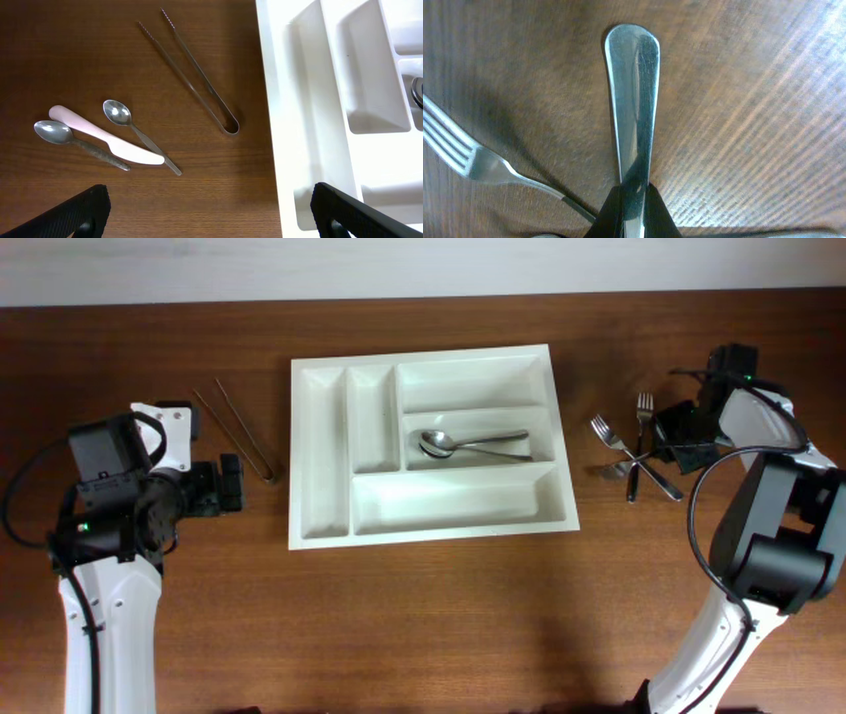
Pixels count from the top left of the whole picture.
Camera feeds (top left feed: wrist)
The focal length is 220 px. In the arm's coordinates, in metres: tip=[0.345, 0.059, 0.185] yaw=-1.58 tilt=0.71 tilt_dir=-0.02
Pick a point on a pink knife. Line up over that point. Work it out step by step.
Pink knife: at (106, 135)
Going straight down, the gripper lands at: (209, 181)
Offset right in the image ≈ -0.141 m
Offset up in the image ≈ 0.059 m
Image right, in the arm's axes = (cos(yaw), sin(yaw)) = (cos(-1.58), sin(-1.58)) = (-0.009, -1.000)
Image up, in the arm's axes = (-sin(yaw), cos(yaw)) = (1.000, -0.009)
Move = offset right × image right + offset up × image up = -0.141 × (-0.009, -1.000) + 0.059 × (1.000, -0.009) = (0.060, 0.140) m
New position = tip + move = (0.345, 0.059) + (0.060, 0.140) = (0.405, 0.199) m
Length of the move = √(0.060² + 0.140²) = 0.152 m
Lined up before moving (within 0.02 m)? 0.152 ≥ 0.02, so no
